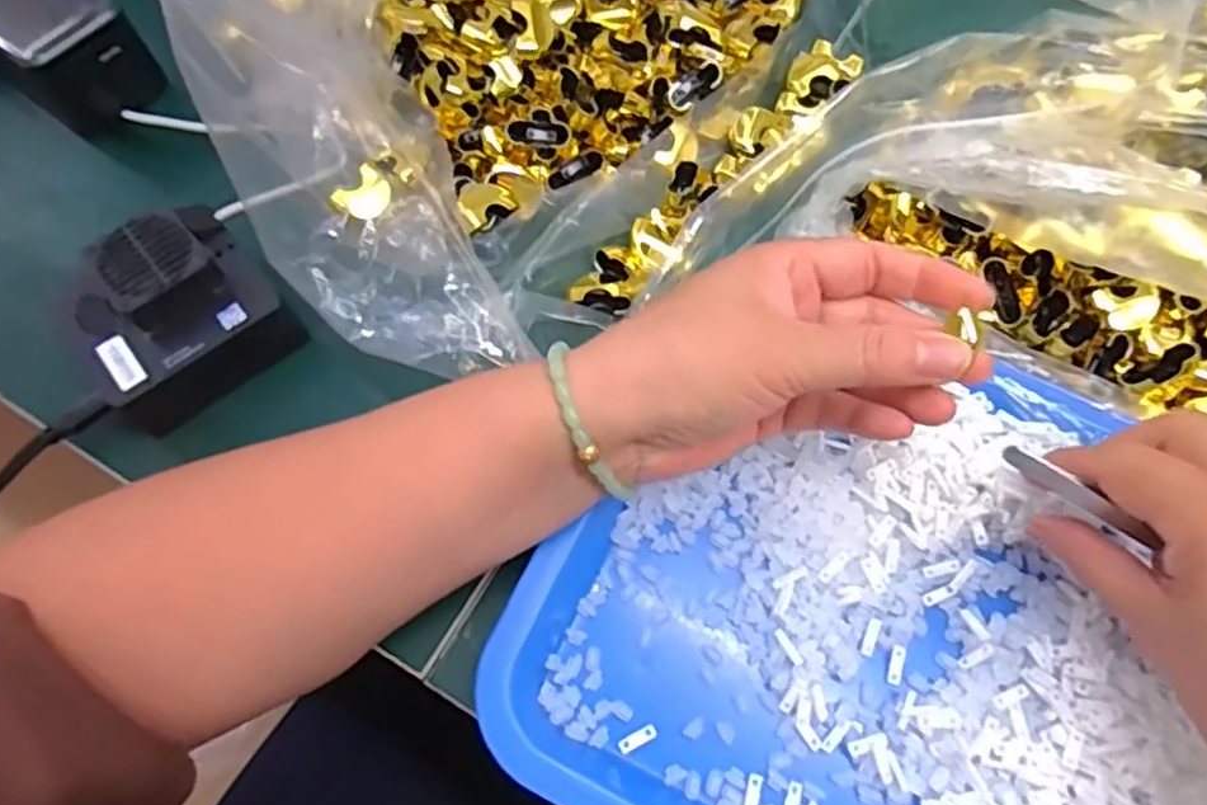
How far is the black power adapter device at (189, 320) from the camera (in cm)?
33.6
